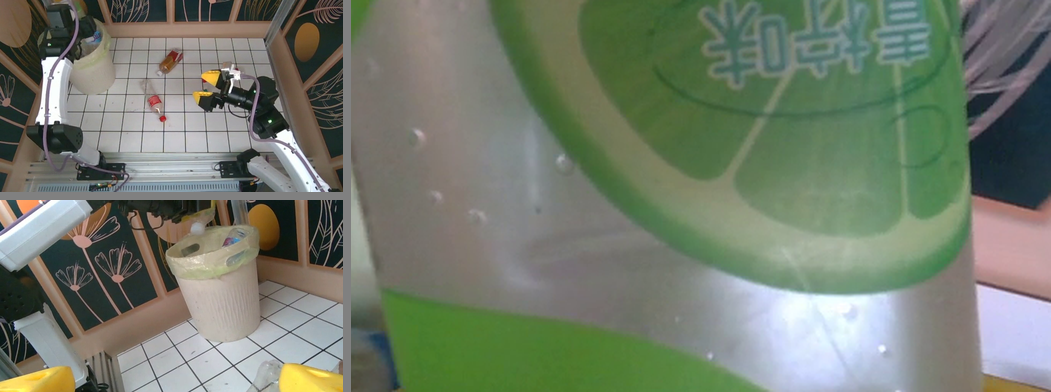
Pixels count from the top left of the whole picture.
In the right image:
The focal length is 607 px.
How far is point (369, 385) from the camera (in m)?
0.317
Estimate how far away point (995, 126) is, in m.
0.469
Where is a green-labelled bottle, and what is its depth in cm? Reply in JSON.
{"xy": [679, 182], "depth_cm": 5.0}
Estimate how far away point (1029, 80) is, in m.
0.433
